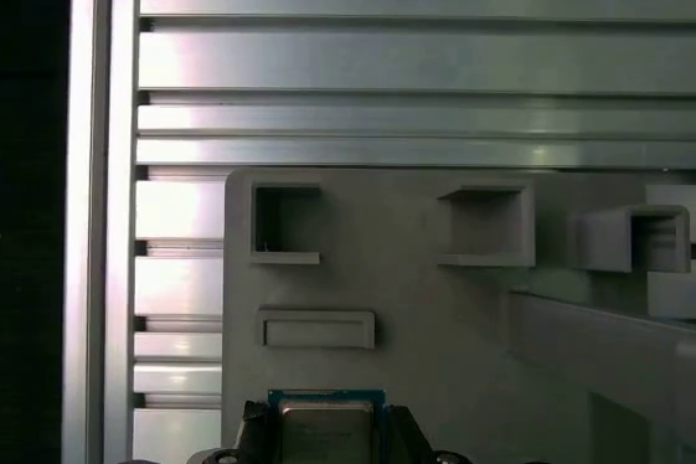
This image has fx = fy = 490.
- With only the camera's flash as light, would the cpu receive less flash light than the shallow rectangular pocket?
= no
- With one ping from a sonar on the camera, would it pick up the echo off the cpu before the one off the shallow rectangular pocket?
= yes
